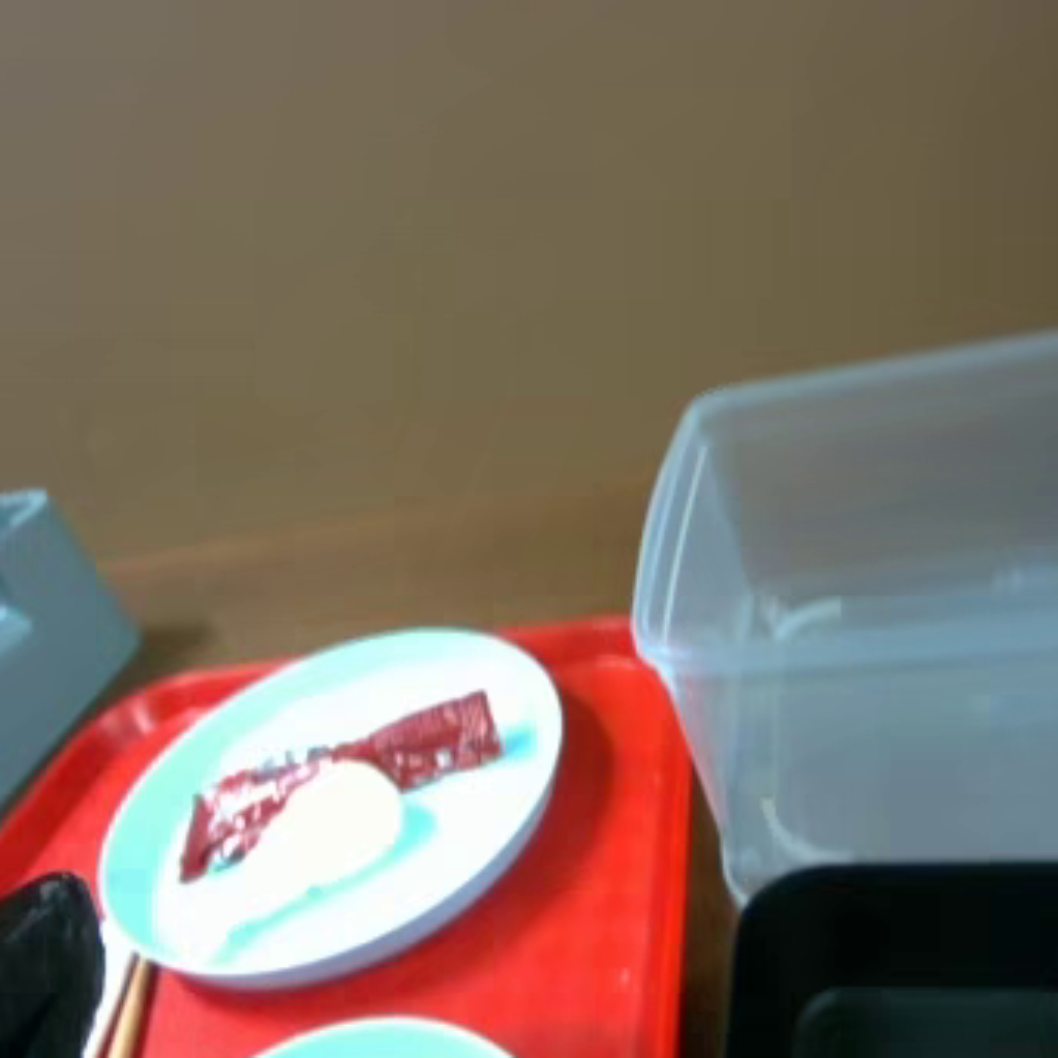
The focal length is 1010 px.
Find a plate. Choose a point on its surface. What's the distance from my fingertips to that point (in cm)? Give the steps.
Where the fingertips would meet: at (580, 926), depth ~ 9.5 cm
Plate: at (361, 684), depth ~ 45.4 cm
Ahead = object depth - fingertip depth = 45.4 - 9.5 = 35.9 cm
Right of the fingertips ~ -9.9 cm
Down from the fingertips ~ 2.3 cm
Total distance = sqrt(ahead**2 + right**2 + down**2) = sqrt(35.9**2 + (-9.9)**2 + 2.3**2) = 37.3 cm
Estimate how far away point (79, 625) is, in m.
0.543
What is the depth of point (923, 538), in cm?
42.0
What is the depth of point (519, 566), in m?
0.551
